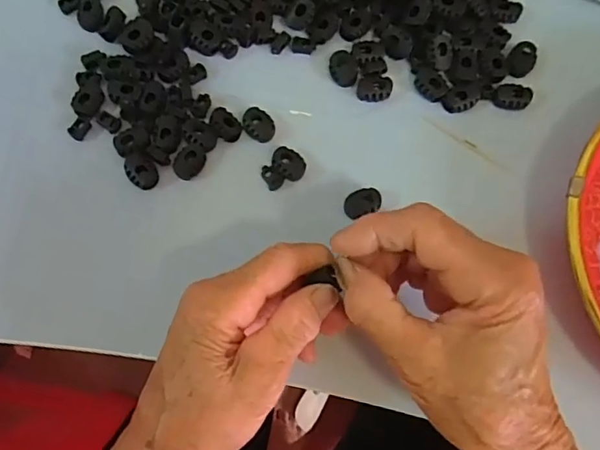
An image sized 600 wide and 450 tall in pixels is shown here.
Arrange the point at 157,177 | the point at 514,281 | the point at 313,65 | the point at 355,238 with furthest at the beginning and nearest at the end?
the point at 313,65 > the point at 157,177 > the point at 355,238 > the point at 514,281

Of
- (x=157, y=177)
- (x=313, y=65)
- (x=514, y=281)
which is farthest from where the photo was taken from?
(x=313, y=65)

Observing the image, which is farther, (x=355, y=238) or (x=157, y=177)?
(x=157, y=177)

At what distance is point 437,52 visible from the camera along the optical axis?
0.332 metres

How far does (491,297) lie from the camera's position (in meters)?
0.211

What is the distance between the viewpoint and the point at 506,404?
20.9cm

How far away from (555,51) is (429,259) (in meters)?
0.203

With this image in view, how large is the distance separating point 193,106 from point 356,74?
10.5 cm

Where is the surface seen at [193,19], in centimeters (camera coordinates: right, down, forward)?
(-6.7, -12.9, 32.2)

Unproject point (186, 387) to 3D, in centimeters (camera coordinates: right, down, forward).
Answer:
(-4.8, 6.9, 21.6)

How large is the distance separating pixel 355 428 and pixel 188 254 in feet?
0.880

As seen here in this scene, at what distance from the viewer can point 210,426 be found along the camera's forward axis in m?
0.215

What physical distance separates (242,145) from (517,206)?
6.63 inches

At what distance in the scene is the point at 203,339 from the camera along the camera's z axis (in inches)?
8.70

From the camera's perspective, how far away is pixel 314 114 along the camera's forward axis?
12.95 inches

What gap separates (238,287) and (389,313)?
0.066 m

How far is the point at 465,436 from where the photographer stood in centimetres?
21.5

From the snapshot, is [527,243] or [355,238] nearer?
[355,238]

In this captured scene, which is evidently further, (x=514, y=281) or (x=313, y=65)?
(x=313, y=65)

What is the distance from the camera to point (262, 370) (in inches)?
8.69

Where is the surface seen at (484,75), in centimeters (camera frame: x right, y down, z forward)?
(11.5, -9.4, 33.5)

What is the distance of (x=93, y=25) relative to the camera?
1.071ft

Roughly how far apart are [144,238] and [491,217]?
0.681 feet
